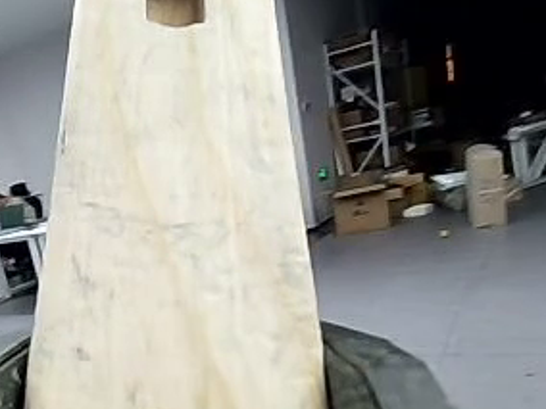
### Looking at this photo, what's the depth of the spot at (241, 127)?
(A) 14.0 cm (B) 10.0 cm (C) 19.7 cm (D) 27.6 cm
B

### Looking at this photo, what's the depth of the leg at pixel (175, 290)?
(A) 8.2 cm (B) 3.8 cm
A

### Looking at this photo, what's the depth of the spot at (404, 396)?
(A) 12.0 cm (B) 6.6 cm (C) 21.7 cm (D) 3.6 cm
B

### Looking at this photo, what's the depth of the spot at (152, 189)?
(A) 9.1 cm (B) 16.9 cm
A

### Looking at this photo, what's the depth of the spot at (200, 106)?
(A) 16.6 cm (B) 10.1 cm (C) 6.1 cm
B

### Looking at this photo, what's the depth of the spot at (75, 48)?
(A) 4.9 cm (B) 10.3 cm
B

